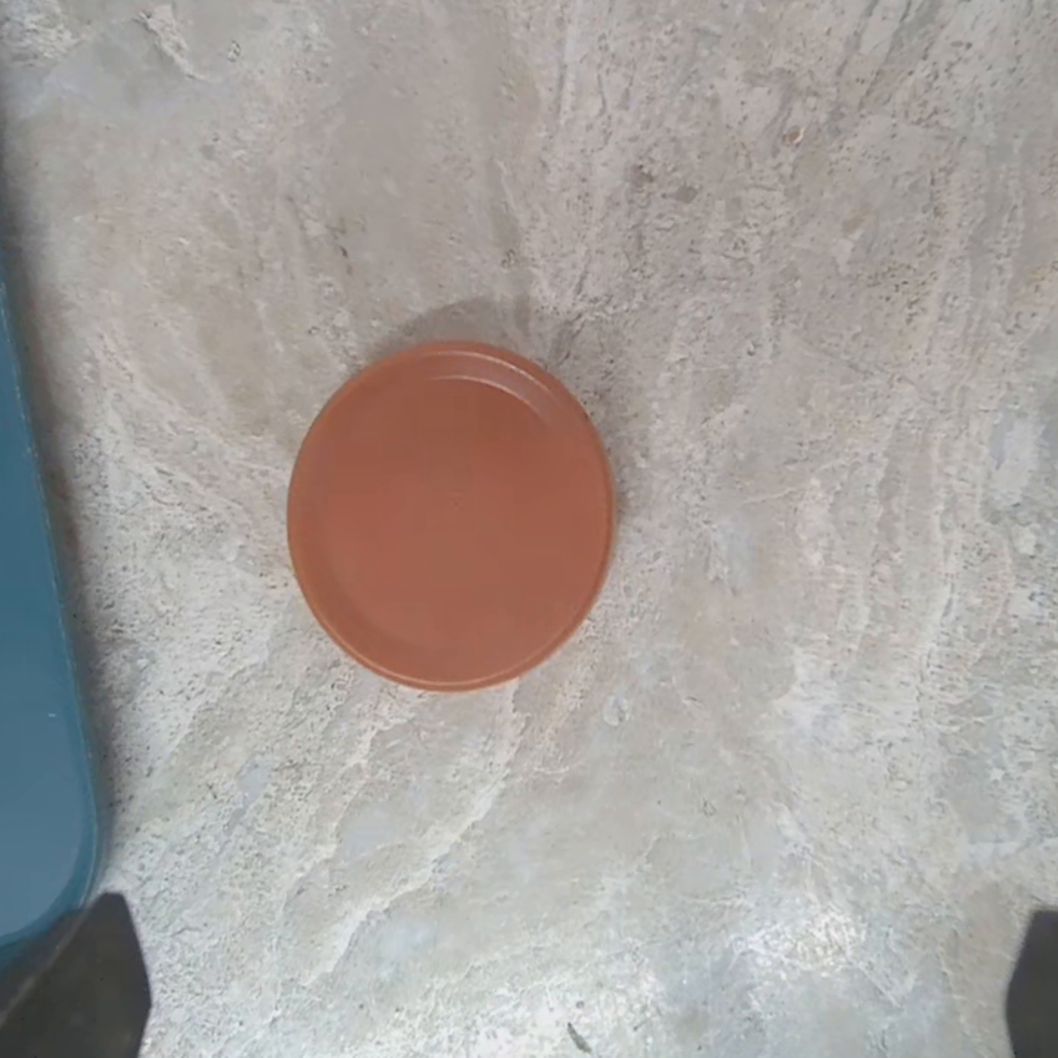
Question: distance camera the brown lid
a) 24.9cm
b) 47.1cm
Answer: a)

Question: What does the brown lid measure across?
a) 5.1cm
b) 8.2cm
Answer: b)

